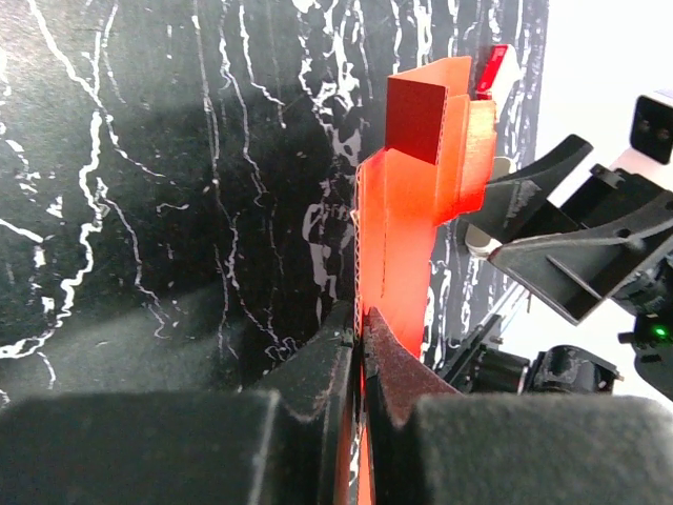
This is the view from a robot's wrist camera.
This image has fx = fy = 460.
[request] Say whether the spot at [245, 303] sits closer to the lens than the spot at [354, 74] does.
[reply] Yes
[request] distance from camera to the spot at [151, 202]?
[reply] It's about 16.7cm away.
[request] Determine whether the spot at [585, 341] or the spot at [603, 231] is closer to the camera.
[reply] The spot at [603, 231] is nearer.
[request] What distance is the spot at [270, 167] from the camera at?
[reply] It's 21.4cm away.
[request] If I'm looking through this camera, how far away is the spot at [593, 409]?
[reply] Estimated at 3.2cm.
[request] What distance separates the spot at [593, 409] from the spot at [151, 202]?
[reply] It's about 16.3cm.
